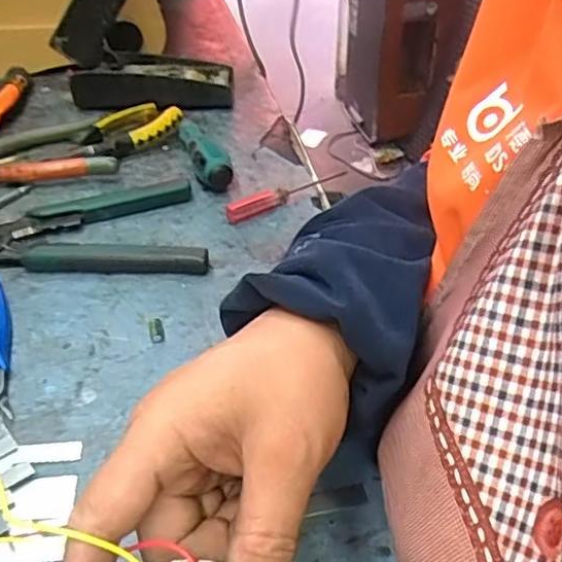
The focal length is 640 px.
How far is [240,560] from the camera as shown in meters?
0.237

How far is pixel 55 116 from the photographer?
2.176 feet

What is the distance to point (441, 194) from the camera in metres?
0.286

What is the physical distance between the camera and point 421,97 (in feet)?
7.542

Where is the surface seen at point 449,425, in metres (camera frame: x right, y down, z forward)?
(0.061, 0.053, 0.230)

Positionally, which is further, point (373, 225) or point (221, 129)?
point (221, 129)

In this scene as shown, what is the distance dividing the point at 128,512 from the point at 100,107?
1.732 feet

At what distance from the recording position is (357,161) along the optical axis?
7.805 feet

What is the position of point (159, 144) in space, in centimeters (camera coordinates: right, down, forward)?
(-11.5, -12.8, 61.3)

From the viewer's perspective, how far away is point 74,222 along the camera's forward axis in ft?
1.644

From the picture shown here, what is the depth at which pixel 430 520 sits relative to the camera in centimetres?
23.1

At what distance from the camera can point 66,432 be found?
356 millimetres

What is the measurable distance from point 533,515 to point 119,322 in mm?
297

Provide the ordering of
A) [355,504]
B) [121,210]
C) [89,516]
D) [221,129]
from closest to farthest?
[89,516] → [355,504] → [121,210] → [221,129]

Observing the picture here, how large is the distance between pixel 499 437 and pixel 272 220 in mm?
330

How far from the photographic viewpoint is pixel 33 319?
0.424 metres

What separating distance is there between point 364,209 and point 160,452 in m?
0.171

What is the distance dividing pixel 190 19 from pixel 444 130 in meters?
0.754

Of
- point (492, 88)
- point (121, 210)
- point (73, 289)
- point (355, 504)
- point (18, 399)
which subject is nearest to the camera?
point (492, 88)

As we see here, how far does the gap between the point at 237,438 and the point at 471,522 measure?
9.1 cm

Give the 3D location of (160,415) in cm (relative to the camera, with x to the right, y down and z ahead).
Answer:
(-4.6, 5.1, 24.5)

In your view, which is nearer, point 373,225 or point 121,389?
point 373,225
